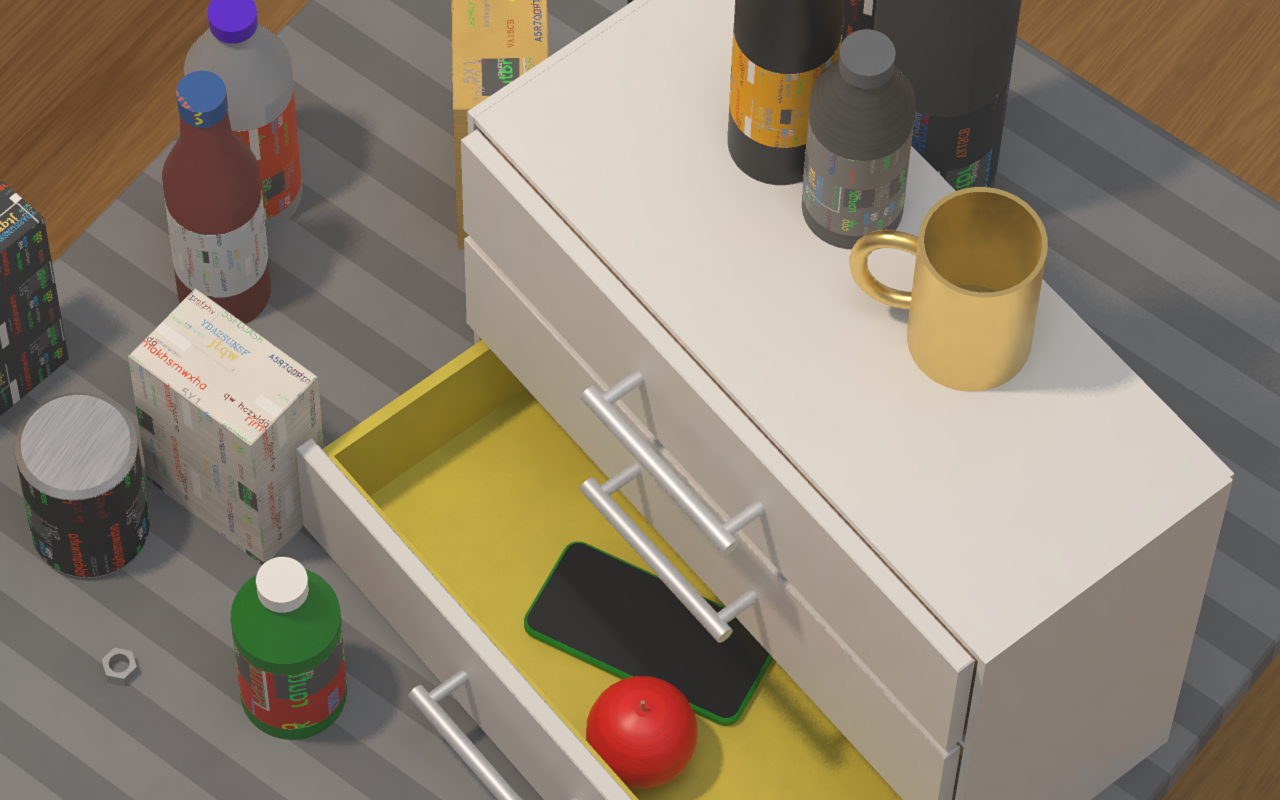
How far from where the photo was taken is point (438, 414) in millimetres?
3037

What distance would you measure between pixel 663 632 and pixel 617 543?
72 mm

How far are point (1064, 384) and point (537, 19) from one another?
1.609 feet

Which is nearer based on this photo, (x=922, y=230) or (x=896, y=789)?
(x=922, y=230)

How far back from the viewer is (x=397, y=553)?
292.5 cm

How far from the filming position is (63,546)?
299.7 centimetres

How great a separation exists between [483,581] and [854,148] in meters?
0.48

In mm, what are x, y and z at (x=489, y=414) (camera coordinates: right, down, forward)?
(-95, 9, 3086)

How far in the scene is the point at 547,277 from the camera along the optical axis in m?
2.83

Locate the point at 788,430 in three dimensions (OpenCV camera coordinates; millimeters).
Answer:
(82, 17, 2712)

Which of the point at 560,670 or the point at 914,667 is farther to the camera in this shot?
the point at 560,670

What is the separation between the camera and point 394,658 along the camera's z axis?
301.0 centimetres

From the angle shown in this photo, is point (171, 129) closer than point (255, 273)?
No

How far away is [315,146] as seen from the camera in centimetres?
319.2

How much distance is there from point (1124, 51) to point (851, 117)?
1.39m

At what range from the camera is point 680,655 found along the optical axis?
2995 mm

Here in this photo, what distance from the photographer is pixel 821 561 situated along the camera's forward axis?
8.939 ft
